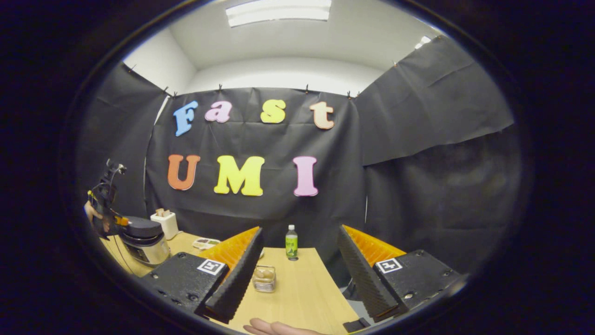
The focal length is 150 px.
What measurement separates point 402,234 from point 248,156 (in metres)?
1.193

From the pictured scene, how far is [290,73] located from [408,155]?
189.5 centimetres

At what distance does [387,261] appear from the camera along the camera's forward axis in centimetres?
6.7

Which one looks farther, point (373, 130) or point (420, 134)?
point (373, 130)

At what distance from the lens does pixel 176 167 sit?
921 millimetres

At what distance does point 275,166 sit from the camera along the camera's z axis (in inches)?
41.86

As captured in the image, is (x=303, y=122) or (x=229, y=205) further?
(x=303, y=122)

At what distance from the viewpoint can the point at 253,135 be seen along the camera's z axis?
1.081m

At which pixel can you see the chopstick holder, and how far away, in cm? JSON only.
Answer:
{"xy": [265, 278], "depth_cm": 36.3}

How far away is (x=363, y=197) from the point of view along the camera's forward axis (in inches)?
40.90

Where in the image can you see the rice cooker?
(144, 239)

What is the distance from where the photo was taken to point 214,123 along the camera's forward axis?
104.2cm

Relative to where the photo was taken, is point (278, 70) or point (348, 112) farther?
point (278, 70)

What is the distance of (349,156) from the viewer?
1.108 m

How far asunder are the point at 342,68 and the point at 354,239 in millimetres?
2404

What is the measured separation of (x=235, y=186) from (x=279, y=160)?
0.384 meters

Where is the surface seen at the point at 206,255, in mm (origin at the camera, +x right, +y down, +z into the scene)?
(-68, 71, 78)

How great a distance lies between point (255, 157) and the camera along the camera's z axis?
105.6 centimetres

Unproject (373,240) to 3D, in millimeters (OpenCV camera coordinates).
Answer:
(67, 70, 107)
